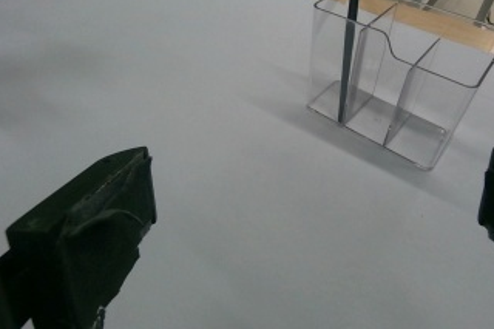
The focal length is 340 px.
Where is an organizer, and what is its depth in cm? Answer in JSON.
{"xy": [426, 51], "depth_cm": 24.7}
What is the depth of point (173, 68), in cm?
36.6
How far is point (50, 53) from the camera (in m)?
0.383
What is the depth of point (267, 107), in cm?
32.5
